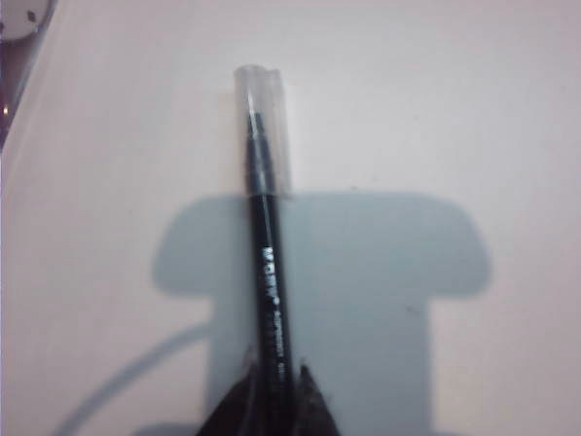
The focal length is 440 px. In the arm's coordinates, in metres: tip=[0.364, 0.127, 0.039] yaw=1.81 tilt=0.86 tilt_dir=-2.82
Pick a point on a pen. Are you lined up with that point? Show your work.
Pen: pixel (266, 262)
Where the gripper would land if it went straight down: (281, 370)
Gap right in the image ≈ -0.005 m
Gap up in the image ≈ 0.026 m
Image right, in the arm's axes = (cos(yaw), sin(yaw)) = (cos(1.81), sin(1.81)) = (-0.237, 0.972)
Image up, in the arm's axes = (-sin(yaw), cos(yaw)) = (-0.972, -0.237)
Move = gap right · image right + gap up · image up = -0.005 · (-0.237, 0.972) + 0.026 · (-0.972, -0.237) = (-0.024, -0.011) m
Target = tip + move = (0.364, 0.127) + (-0.024, -0.011) = (0.340, 0.116) m
Length of the move = √((-0.024)² + (-0.011)²) = 0.026 m
Lined up (within 0.02 m)? 0.026 ≥ 0.02, so no
